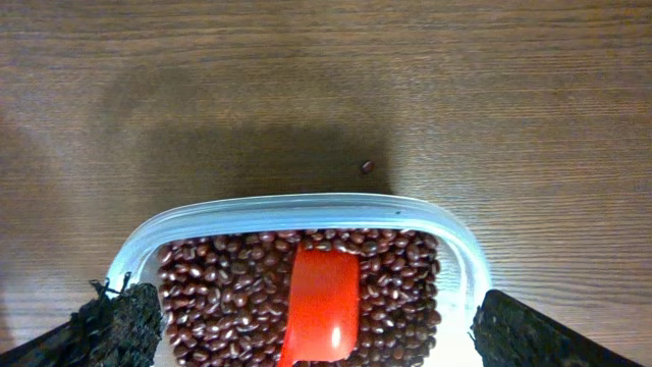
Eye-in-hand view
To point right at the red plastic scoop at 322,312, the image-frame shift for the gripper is down.
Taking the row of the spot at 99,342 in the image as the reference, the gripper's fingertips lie above it.
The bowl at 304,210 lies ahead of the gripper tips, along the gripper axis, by 1.5 inches.
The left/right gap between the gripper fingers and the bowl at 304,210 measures 0.3 inches to the left.
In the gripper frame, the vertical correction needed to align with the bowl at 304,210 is 0.4 inches up.
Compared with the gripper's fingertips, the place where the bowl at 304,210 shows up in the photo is higher.
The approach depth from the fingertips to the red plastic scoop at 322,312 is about 1.4 inches.
